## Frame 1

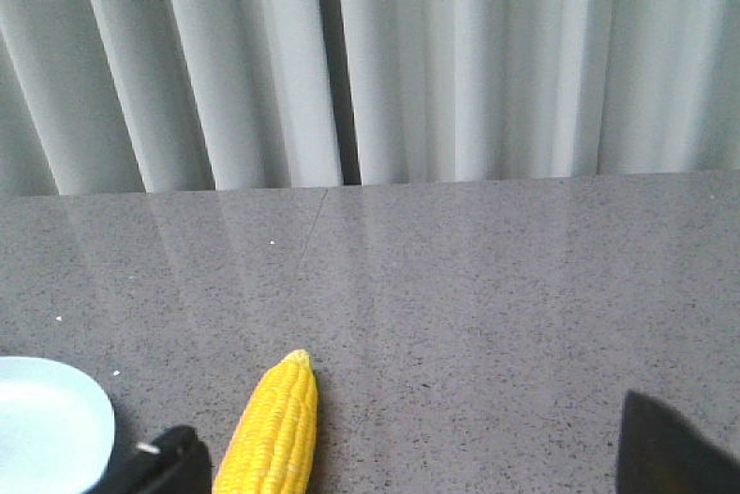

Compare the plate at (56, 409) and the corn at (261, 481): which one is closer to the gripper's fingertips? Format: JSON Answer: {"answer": "corn"}
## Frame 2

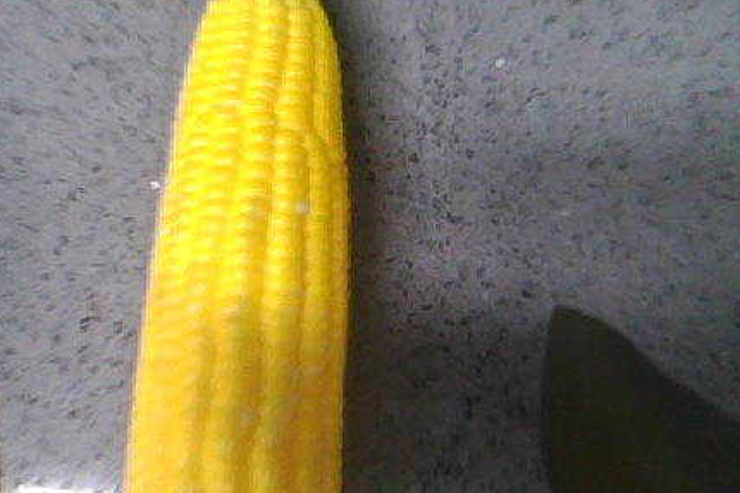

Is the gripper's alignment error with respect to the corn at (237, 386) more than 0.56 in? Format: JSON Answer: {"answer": true}
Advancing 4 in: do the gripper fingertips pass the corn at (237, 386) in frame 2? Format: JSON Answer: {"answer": true}
